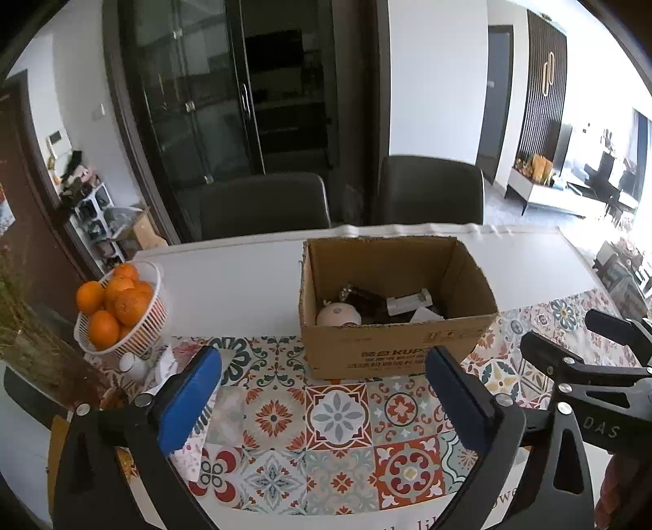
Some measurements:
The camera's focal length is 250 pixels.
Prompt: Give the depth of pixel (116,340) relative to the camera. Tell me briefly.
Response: From the viewpoint of this photo, pixel (116,340) is 32.7 cm away.

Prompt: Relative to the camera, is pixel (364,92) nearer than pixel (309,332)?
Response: No

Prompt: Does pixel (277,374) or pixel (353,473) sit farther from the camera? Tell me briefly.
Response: Given pixel (277,374) and pixel (353,473), the farther one from the lens is pixel (277,374).

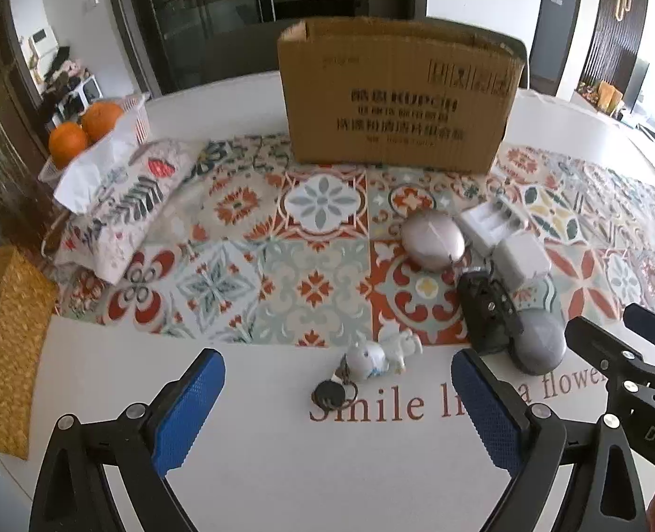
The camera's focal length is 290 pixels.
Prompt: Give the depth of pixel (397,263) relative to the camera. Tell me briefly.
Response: From the viewpoint of this photo, pixel (397,263) is 24.4 cm away.

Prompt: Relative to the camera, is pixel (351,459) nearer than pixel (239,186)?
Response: Yes

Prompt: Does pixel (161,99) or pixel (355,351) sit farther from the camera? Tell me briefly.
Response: Given pixel (161,99) and pixel (355,351), the farther one from the lens is pixel (161,99).

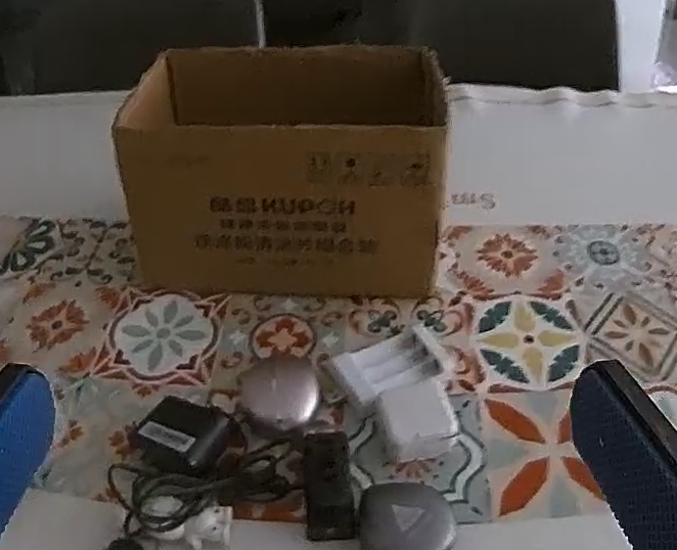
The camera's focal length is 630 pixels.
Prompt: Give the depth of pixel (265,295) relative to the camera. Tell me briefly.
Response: From the viewpoint of this photo, pixel (265,295) is 50.5 cm away.

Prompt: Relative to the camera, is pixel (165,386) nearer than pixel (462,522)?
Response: No

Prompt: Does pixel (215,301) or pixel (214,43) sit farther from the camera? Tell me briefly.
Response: Given pixel (215,301) and pixel (214,43), the farther one from the lens is pixel (214,43).

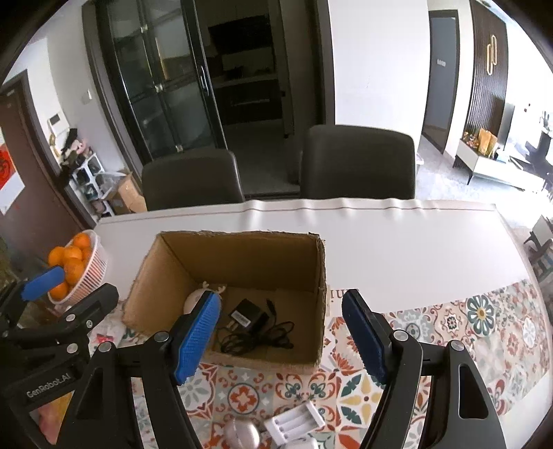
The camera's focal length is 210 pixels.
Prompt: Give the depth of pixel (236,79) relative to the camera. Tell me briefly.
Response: From the viewpoint of this photo, pixel (236,79) is 233.5 cm away.

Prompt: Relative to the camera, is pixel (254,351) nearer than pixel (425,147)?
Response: Yes

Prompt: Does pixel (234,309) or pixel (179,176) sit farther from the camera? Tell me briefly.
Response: Given pixel (234,309) and pixel (179,176), the farther one from the lens is pixel (179,176).

